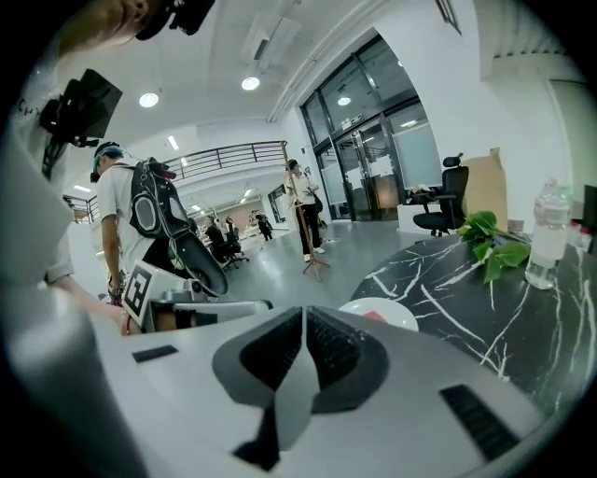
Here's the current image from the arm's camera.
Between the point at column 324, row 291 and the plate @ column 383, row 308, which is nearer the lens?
plate @ column 383, row 308
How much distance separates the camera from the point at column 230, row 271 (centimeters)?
296.0
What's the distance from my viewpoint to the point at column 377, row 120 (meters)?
2.498
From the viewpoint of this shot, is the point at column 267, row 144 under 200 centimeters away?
No.
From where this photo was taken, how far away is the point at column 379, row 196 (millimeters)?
3322
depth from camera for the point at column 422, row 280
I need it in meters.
0.263
